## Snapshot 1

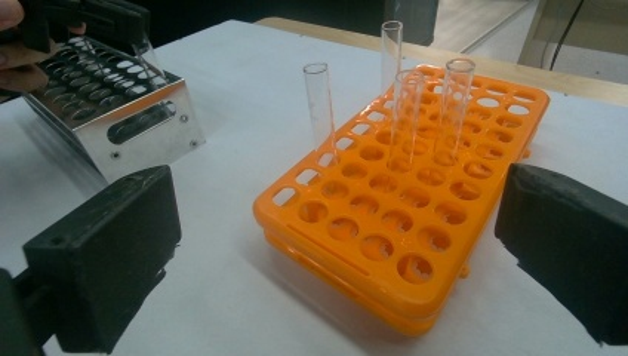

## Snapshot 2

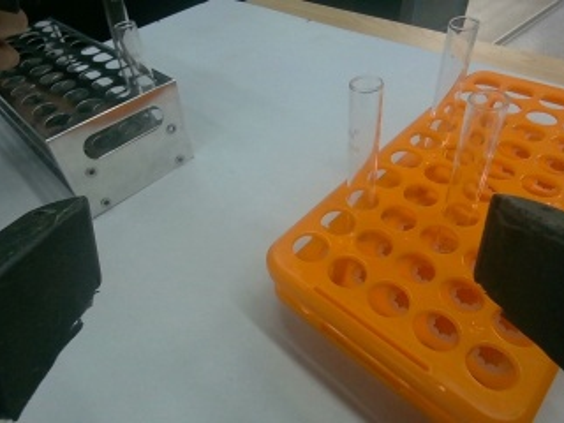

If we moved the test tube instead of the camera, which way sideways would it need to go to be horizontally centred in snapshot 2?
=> left
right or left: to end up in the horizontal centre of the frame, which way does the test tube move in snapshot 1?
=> left
